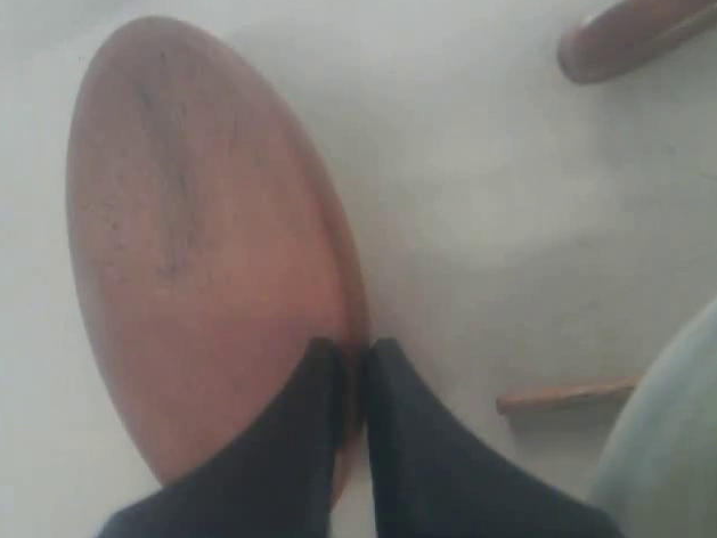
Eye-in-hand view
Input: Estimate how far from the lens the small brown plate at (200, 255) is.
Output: Depth: 15.7 centimeters.
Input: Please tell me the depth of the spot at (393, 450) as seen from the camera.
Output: 7.8 centimeters from the camera.
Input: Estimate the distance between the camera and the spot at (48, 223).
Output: The camera is 27.9 centimeters from the spot at (48, 223).
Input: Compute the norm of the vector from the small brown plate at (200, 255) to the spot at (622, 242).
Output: Around 10.8 centimeters, point to point.
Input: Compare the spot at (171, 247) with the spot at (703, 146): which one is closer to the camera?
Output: I'd say the spot at (703, 146).
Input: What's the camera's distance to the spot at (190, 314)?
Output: I'd say 16.4 centimeters.
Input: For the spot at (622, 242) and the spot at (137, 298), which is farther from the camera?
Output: The spot at (137, 298) is the more distant one.
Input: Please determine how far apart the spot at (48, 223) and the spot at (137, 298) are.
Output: It's about 13.1 centimeters.
